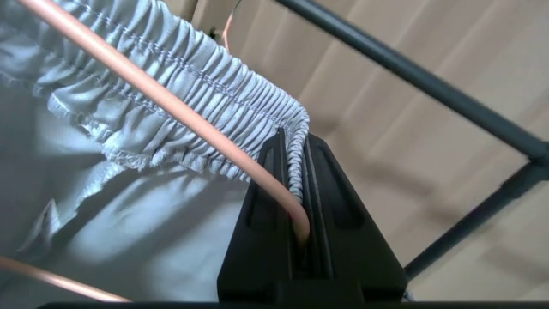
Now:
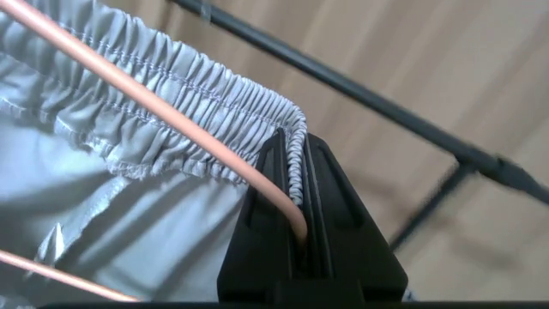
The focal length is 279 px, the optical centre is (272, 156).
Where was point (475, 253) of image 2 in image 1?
[512, 265]
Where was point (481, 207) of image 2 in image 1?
[528, 217]
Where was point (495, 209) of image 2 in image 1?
[544, 220]
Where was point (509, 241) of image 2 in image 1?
out of view
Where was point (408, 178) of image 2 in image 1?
[449, 178]
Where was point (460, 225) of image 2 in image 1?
[499, 234]
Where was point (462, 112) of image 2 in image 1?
[524, 110]
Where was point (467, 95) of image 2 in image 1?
[533, 91]
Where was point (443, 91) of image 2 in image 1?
[506, 85]
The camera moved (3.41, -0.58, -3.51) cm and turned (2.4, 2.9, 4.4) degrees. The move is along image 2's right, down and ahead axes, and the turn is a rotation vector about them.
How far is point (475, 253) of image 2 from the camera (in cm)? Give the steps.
Same point in image 1: (512, 265)
Lens distortion: small
Without the rotation = (512, 265) rotated by (-2.4, -2.9, -4.4) degrees = (500, 256)
Parallax in x = 500 − 475 = 25 px
Pixels from centre = 500 − 272 = 228 px
Depth = (focal length × move right − pixels from centre × move ahead) ÷ parallax = (279 × 3.41 − 228 × (-3.51)) ÷ 25 = (951.39 − (-800.28)) ÷ 25 = 1751.67 ÷ 25 = 70.1 cm
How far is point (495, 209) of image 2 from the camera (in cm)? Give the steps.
Same point in image 1: (544, 220)
Lens distortion: too large to triangulate
Depth ≈ 61.6 cm
